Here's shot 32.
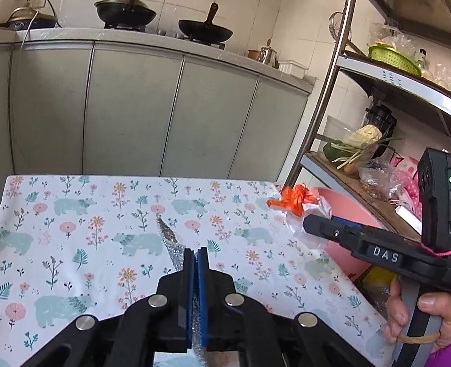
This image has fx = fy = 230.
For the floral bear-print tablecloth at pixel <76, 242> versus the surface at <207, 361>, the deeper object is the floral bear-print tablecloth at pixel <76, 242>.
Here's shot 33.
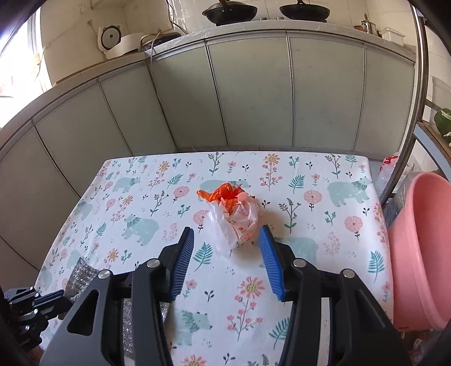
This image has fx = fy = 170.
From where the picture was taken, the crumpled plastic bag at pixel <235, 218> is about 15.3 cm away.
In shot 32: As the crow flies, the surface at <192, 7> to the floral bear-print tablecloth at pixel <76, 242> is 161.1 cm.
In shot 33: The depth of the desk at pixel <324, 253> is 14.1 cm.
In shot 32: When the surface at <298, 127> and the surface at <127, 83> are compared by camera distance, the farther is the surface at <298, 127>.
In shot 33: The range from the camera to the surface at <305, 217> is 17.5 cm.
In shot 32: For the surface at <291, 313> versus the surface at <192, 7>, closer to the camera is the surface at <291, 313>.
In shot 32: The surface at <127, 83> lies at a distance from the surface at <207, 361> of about 100.2 cm.
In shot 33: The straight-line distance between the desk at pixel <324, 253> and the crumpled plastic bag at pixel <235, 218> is 9.6 cm.
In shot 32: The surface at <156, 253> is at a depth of 27.1 cm.
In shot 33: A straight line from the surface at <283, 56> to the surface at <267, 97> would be 24.6 cm long.
